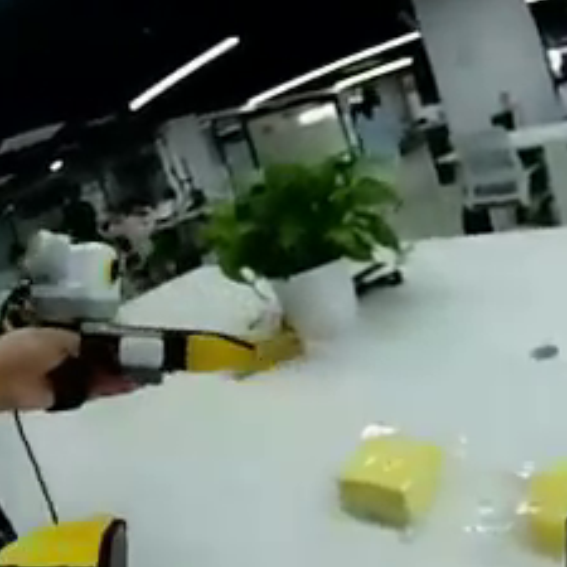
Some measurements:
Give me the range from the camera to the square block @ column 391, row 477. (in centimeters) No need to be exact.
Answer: Roughly 46 centimeters
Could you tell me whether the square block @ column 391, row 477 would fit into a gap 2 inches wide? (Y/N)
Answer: N
